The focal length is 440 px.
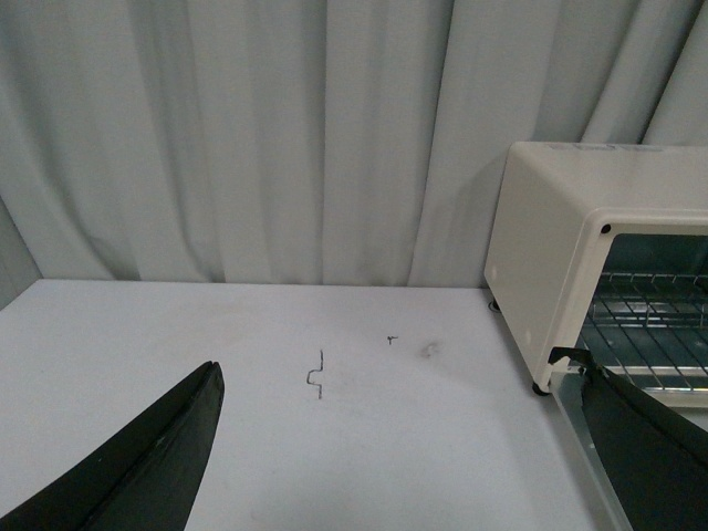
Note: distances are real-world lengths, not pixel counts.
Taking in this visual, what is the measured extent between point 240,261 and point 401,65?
0.301 meters

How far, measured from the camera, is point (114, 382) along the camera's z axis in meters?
0.448

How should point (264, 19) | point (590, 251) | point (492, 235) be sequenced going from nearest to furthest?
point (590, 251)
point (264, 19)
point (492, 235)

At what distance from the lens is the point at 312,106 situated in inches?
18.13

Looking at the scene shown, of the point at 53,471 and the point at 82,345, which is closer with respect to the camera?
the point at 53,471

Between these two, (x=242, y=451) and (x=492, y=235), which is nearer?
(x=242, y=451)

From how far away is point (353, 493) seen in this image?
13.73 inches

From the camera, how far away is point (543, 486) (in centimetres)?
35.4

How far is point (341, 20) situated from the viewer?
0.407 metres

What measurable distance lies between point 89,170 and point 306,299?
29.7cm

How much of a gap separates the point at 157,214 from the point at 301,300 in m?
0.203

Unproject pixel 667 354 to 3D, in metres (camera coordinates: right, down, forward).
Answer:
(0.311, 0.082, 0.433)

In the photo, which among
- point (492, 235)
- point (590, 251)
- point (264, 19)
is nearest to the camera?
point (590, 251)

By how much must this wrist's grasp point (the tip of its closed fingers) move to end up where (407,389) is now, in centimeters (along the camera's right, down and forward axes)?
(4.6, 9.8, 34.4)

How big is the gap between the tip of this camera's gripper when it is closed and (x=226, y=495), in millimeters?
307

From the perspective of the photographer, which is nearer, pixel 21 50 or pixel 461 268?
pixel 21 50

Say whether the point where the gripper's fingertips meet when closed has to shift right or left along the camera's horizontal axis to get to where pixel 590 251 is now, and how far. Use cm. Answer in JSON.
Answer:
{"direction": "right", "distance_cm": 16.5}

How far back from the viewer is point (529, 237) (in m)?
0.422

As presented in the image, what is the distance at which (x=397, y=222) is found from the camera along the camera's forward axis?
534mm

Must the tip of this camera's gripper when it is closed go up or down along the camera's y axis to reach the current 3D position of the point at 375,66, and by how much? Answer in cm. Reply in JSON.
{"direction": "up", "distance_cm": 22.2}

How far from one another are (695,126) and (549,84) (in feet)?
0.542

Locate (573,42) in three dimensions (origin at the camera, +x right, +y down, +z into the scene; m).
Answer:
(0.218, -0.227, 0.434)

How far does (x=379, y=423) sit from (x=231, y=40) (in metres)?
0.389

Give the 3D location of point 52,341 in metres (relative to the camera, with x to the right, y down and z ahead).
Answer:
(-0.342, 0.079, 0.497)

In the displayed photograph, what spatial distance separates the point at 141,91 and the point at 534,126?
1.348 ft

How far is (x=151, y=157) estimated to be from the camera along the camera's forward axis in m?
0.483

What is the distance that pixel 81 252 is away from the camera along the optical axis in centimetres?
56.6
